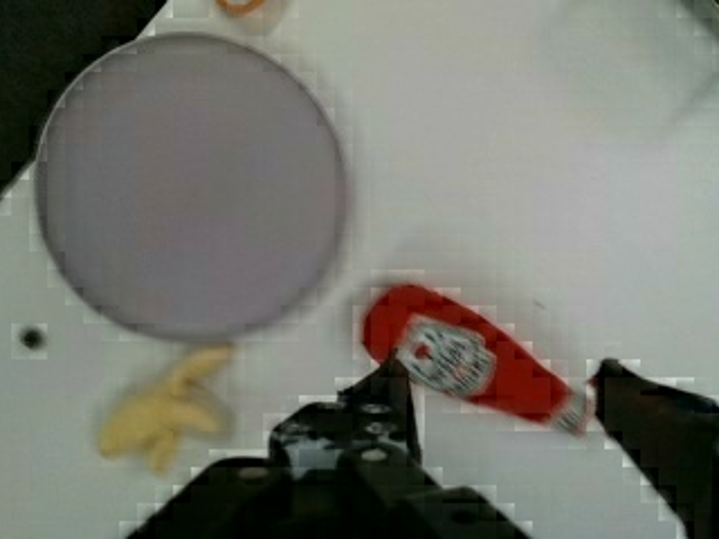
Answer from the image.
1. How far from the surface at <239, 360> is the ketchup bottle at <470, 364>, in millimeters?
194 millimeters
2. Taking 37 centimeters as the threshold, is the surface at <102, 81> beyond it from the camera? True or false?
True
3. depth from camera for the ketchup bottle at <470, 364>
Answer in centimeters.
55.6 centimeters
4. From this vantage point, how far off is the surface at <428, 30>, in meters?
0.591 meters
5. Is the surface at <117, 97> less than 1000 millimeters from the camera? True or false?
True
